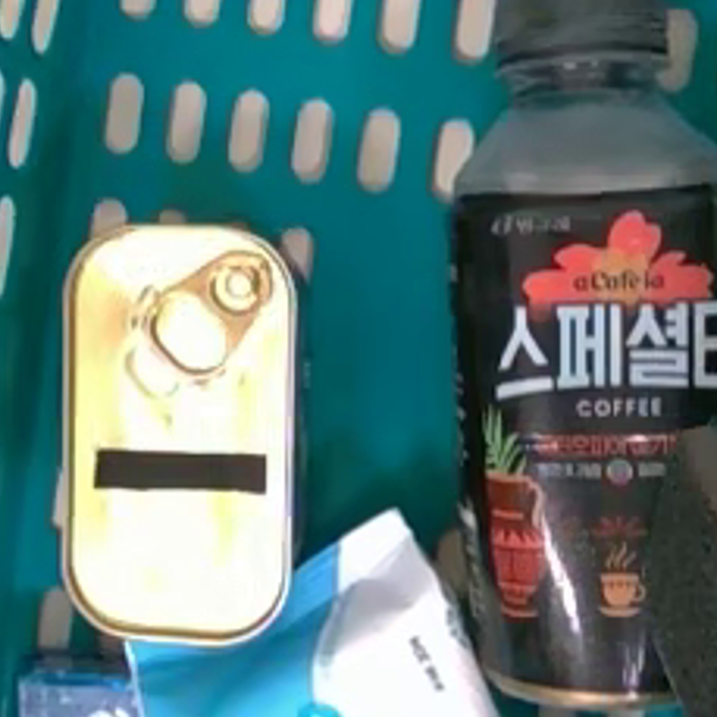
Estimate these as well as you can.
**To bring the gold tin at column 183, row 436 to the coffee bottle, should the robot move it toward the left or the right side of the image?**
right

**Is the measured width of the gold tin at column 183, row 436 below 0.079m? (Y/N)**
Y

